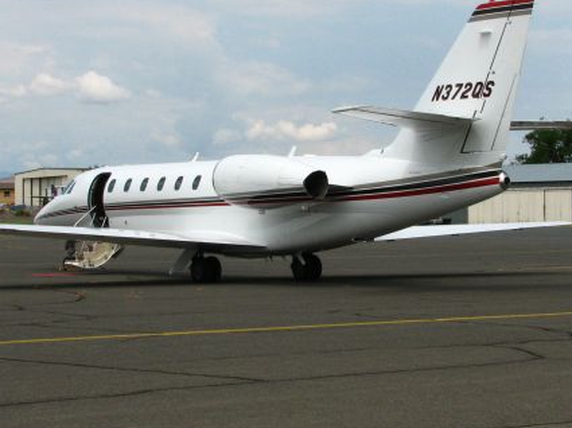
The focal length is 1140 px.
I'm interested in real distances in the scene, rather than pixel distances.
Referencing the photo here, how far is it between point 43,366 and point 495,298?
11.5 metres

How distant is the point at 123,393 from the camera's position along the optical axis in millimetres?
10666

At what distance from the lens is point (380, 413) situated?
963cm

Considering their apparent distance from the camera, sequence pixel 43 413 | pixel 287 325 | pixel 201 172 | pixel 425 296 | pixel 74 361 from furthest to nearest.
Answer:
pixel 201 172, pixel 425 296, pixel 287 325, pixel 74 361, pixel 43 413

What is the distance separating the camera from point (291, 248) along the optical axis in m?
26.2

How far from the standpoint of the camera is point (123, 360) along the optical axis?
1298cm

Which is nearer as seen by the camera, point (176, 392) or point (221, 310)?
point (176, 392)

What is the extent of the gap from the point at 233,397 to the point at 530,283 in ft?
55.7

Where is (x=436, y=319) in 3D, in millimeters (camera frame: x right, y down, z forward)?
(2296, 1609, 17572)

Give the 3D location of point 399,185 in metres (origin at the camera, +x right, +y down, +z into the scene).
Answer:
(2.36, -0.61, 23.99)

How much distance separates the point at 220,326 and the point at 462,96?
902cm

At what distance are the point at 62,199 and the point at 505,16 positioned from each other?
15.7 m

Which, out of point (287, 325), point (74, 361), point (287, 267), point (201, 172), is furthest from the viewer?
point (287, 267)

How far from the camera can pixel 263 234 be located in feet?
86.8

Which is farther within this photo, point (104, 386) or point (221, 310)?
point (221, 310)

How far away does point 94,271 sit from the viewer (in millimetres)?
33136

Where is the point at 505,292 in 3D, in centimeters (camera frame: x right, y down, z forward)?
(442, 158, 2326)

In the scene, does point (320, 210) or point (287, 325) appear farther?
point (320, 210)

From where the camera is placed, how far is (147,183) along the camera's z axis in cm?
3062

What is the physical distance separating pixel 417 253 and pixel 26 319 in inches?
1093

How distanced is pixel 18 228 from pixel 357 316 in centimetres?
984

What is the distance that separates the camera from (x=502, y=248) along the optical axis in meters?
47.9

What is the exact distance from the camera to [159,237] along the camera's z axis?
25.7 m
